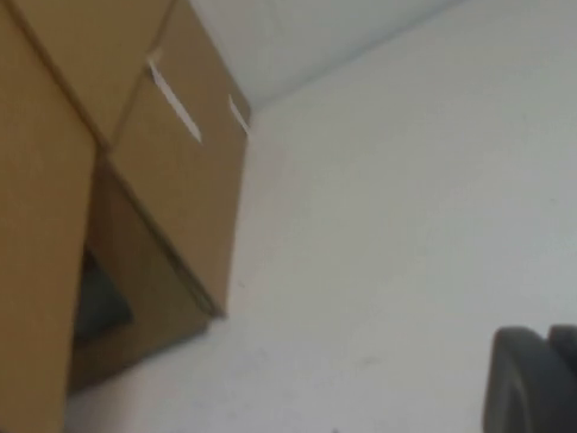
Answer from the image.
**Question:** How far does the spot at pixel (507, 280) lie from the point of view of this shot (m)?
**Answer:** 0.408 m

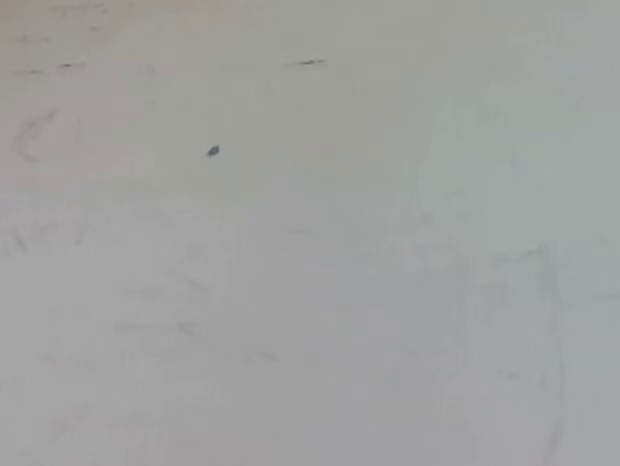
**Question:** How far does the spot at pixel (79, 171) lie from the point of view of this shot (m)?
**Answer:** 0.364 m

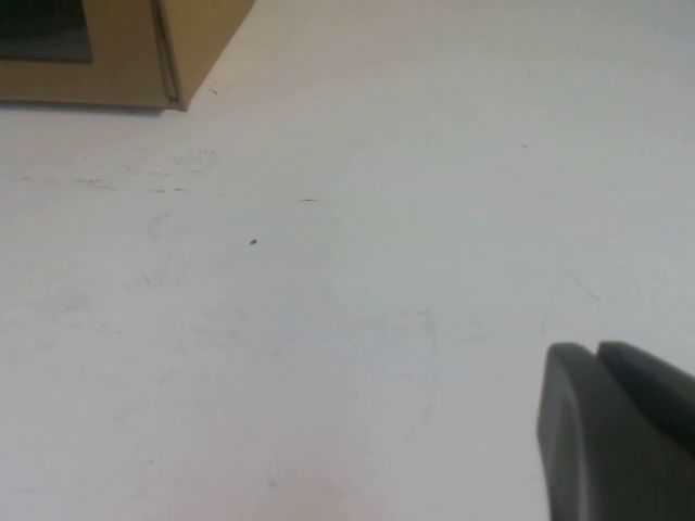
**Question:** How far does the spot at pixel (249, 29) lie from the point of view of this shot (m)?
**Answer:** 0.588 m

